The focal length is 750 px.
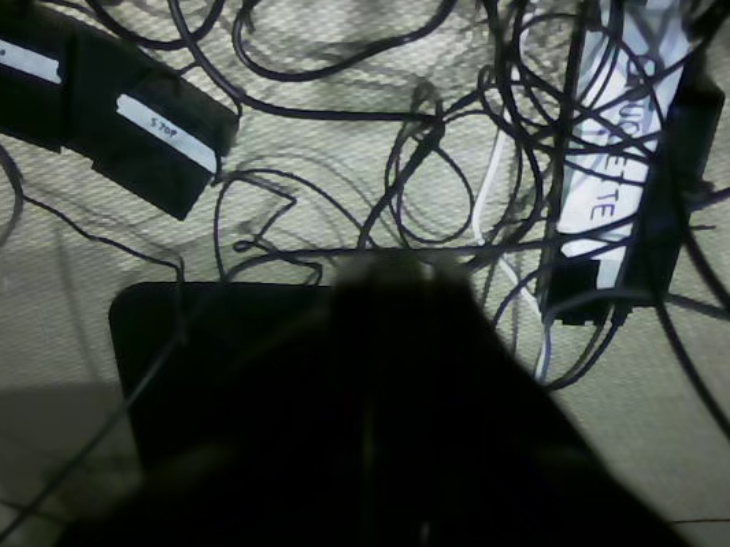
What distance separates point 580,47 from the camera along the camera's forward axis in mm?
575

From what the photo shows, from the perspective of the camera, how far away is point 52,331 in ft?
2.696

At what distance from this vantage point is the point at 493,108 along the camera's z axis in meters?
0.629

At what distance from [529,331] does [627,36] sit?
29.5 cm

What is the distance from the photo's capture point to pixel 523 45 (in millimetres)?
588

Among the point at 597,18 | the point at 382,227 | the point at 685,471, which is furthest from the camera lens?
the point at 685,471

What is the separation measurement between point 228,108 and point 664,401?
0.583 meters

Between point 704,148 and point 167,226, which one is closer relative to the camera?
point 704,148

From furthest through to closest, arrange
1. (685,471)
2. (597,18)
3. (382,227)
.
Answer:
(685,471)
(382,227)
(597,18)

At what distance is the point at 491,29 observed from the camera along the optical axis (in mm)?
593

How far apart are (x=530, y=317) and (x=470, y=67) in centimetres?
25.1

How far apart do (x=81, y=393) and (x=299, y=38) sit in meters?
0.487

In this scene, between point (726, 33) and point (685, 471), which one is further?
point (685, 471)

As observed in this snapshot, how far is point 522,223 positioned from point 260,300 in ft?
0.846

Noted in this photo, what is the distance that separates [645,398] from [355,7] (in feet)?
1.787

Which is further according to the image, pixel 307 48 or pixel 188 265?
pixel 188 265

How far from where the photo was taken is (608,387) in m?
0.843

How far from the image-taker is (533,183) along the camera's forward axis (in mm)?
652

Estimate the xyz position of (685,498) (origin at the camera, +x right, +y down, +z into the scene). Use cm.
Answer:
(41.9, 29.3, 92.4)

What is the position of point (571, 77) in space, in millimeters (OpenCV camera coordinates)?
(162, -151, 590)

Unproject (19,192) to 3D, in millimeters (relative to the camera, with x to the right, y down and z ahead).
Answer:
(-327, -75, 739)

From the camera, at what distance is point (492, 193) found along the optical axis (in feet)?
2.194

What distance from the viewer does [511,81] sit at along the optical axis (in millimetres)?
607
